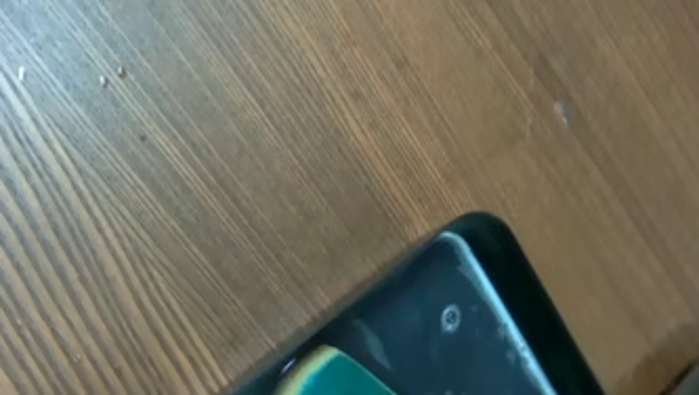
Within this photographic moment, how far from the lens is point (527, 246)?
1.305 ft

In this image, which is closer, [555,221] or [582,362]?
[582,362]

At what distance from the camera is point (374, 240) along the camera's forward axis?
1.184 feet

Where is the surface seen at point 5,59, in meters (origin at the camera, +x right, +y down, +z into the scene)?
(-0.151, -0.060, 0.301)

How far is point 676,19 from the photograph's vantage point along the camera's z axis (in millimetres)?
470

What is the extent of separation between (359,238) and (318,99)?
75mm

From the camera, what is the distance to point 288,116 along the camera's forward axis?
350 millimetres

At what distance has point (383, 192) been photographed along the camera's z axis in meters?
0.366

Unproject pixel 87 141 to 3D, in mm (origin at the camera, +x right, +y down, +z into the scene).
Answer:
(-119, -25, 310)

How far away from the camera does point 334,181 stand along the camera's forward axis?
356mm

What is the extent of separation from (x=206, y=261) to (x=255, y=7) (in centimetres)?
13.1

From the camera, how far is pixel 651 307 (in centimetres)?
43.1

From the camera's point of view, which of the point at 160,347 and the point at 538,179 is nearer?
the point at 160,347

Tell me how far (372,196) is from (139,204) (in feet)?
0.391

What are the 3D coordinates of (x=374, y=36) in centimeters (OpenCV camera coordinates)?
(1.4, -8.7, 37.6)

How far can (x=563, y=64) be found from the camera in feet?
1.395

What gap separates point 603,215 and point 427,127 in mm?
133

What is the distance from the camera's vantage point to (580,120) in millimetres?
425

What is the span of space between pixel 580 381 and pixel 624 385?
65mm

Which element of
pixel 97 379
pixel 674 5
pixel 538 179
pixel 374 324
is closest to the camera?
pixel 97 379

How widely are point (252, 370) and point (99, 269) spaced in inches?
3.37

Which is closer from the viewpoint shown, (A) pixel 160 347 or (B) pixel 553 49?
(A) pixel 160 347

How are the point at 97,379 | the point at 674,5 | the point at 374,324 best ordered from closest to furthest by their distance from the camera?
the point at 97,379, the point at 374,324, the point at 674,5
